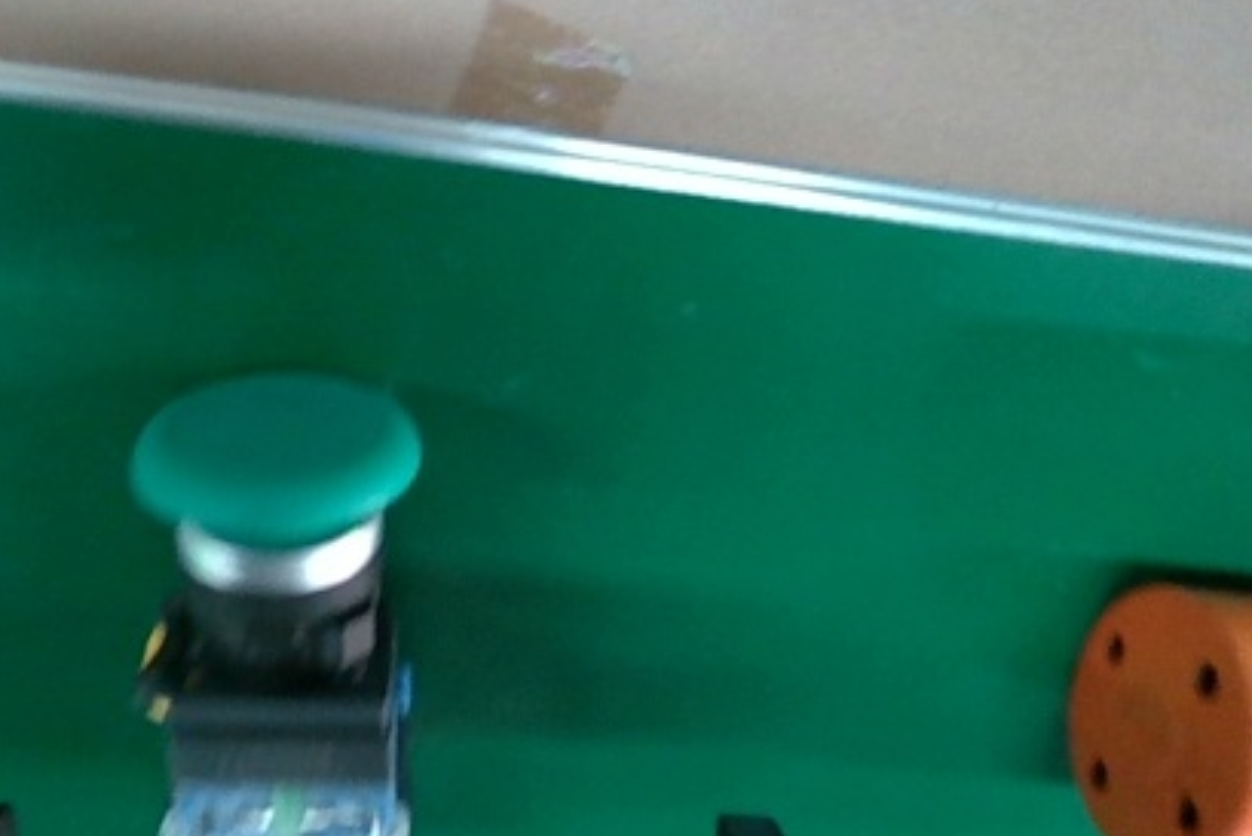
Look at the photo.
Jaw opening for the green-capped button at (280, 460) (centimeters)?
3.9 centimeters
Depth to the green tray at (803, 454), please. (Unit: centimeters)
18.0 centimeters
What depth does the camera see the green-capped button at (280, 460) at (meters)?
0.161 meters
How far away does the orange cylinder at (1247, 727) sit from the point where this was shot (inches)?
6.7 inches
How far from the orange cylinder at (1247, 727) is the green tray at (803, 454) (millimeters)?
75 millimeters
